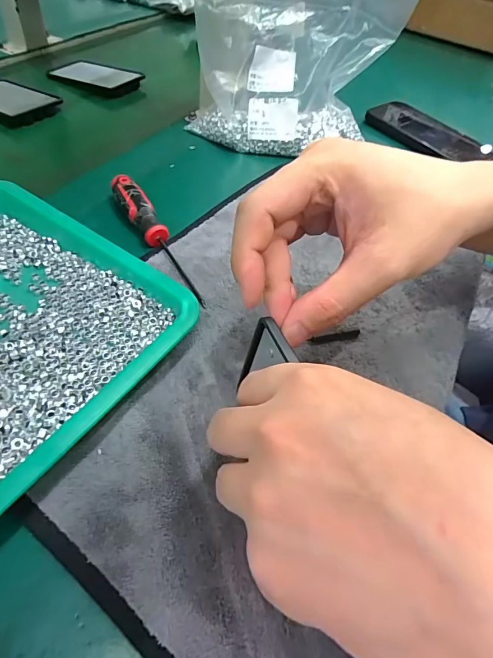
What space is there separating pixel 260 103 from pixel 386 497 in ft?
1.281

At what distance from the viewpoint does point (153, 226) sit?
0.966ft

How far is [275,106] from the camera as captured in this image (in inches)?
15.23

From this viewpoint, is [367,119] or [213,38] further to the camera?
[367,119]

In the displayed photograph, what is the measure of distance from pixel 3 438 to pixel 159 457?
0.077m

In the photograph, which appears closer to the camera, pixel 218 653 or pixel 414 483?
pixel 414 483

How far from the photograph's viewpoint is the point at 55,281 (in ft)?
0.862

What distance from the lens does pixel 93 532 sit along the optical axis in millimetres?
183

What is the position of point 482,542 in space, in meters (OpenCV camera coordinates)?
(0.057, 0.052, 0.105)

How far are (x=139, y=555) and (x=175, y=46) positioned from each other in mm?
854

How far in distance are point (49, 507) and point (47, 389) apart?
59mm

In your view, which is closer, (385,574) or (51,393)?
(385,574)

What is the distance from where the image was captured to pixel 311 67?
38.1 cm

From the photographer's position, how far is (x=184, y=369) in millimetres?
243

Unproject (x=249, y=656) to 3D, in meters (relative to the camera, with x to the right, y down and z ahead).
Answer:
(0.000, 0.131, 0.169)

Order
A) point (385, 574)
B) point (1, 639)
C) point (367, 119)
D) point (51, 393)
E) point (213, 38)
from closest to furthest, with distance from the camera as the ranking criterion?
1. point (385, 574)
2. point (1, 639)
3. point (51, 393)
4. point (213, 38)
5. point (367, 119)

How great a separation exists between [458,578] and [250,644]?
0.110 m

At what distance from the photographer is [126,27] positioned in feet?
2.116

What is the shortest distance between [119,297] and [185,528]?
14.4 cm

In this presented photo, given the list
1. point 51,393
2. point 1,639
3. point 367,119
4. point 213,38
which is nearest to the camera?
point 1,639

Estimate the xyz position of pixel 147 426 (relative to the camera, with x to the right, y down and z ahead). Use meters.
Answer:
(-0.054, 0.052, 0.213)

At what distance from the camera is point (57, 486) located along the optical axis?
0.629ft

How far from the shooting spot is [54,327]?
0.776 ft
